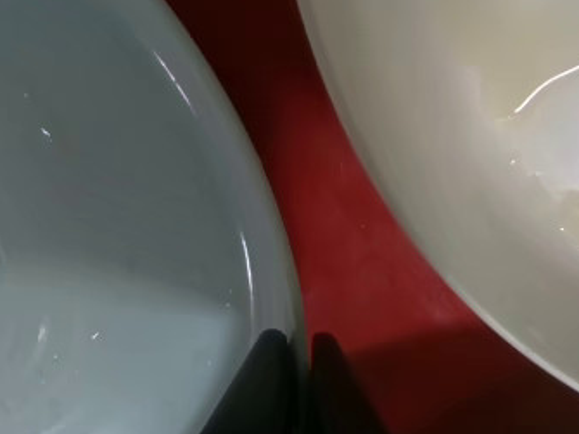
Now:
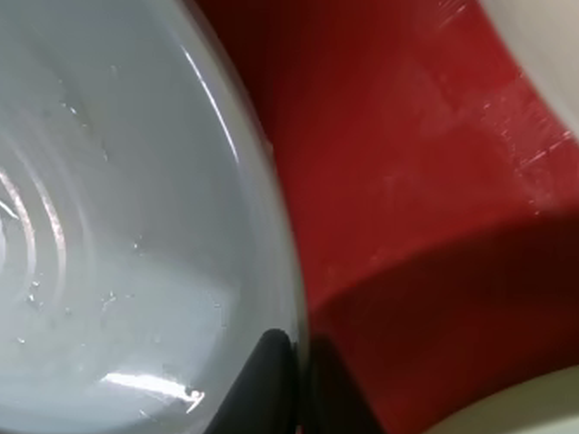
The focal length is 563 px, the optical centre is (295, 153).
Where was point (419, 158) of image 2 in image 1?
[335, 278]
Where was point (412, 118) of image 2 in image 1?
[330, 245]
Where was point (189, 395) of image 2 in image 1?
out of view
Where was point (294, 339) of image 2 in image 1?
on the gripper
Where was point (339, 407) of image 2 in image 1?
on the gripper
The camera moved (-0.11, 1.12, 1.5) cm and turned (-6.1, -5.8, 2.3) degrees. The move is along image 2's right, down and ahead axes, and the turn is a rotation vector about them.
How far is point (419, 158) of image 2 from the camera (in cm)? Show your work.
Same point in image 1: (335, 278)
Lens distortion: small
Corrected for the turn = (335, 278) rotated by (6.1, 5.8, -2.3) degrees = (396, 215)
Parallax in y = 215 - 158 = 57 px
Pixels from centre = 215 - 153 = 62 px
Depth = (focal length * move down - pixels from centre * move ahead) / parallax = (563 * 1.12 - 62 * 1.5) / 57 = (630.56 - 93) / 57 = 537.56 / 57 = 9.4 cm
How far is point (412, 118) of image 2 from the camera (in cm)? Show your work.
Same point in image 1: (330, 245)
Lens distortion: small
Corrected for the turn = (330, 245) rotated by (6.1, 5.8, -2.3) degrees = (390, 182)
Parallax in y = 182 - 118 = 64 px
Pixels from centre = 182 - 153 = 29 px
Depth = (focal length * move down - pixels from centre * move ahead) / parallax = (563 * 1.12 - 29 * 1.5) / 64 = (630.56 - 43.5) / 64 = 587.06 / 64 = 9.2 cm
